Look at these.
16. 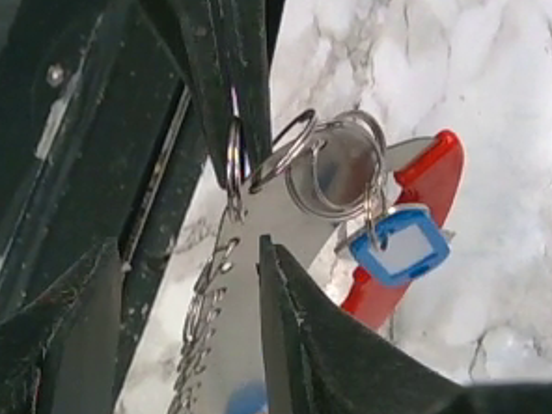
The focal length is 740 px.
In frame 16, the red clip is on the right.
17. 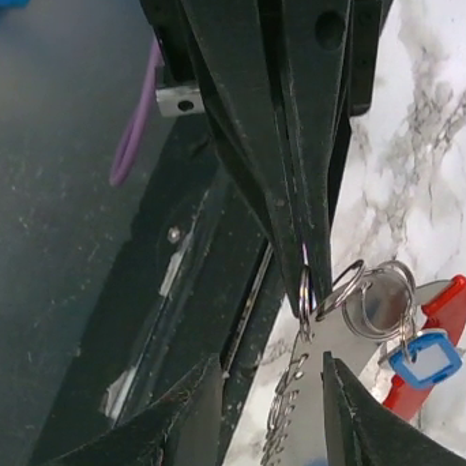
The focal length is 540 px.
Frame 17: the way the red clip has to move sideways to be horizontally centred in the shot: left.
